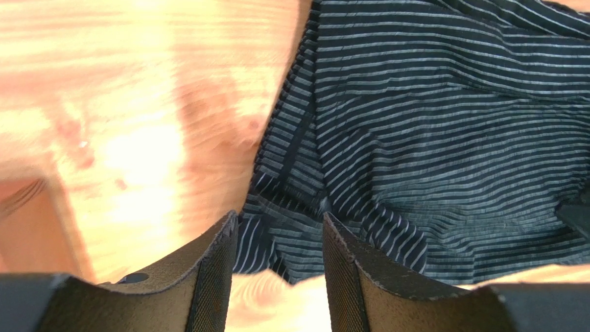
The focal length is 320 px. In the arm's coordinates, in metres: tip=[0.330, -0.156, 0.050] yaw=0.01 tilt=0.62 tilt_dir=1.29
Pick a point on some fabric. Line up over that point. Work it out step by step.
Fabric: pixel (425, 142)
Where the gripper would land: (267, 194)
Gap right in the picture ≈ 0.090 m
Gap up in the picture ≈ 0.030 m
Picture right, in the arm's axes = (cos(yaw), sin(yaw)) = (cos(0.01), sin(0.01)) = (1.000, 0.010)
Picture up, in the arm's axes = (-sin(yaw), cos(yaw)) = (-0.010, 1.000)
Move = gap right × picture right + gap up × picture up = 0.090 × (1.000, 0.010) + 0.030 × (-0.010, 1.000) = (0.090, 0.031) m
Goal = tip + move = (0.330, -0.156) + (0.090, 0.031) = (0.420, -0.125) m
Distance to move = √(0.090² + 0.031²) = 0.095 m
Lined up already (within 0.02 m)? 0.095 ≥ 0.02, so no
